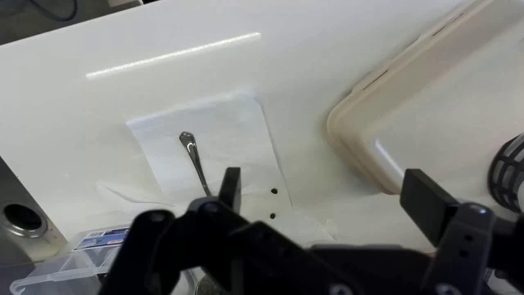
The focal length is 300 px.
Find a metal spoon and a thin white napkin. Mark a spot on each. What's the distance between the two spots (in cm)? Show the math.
Metal spoon: pixel (186, 137), depth ≈ 40.9 cm
Thin white napkin: pixel (224, 120), depth ≈ 39.5 cm
Difference in the image plane ≈ 5.8 cm
Depth difference = 40.9 − 39.5 = 1.4 cm
Straight-line distance = √(difference in the image plane² + depth difference²) = √(5.8² + 1.4²) = 6.0 cm
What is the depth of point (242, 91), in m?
0.375
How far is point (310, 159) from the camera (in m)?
0.422
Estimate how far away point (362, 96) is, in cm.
35.0
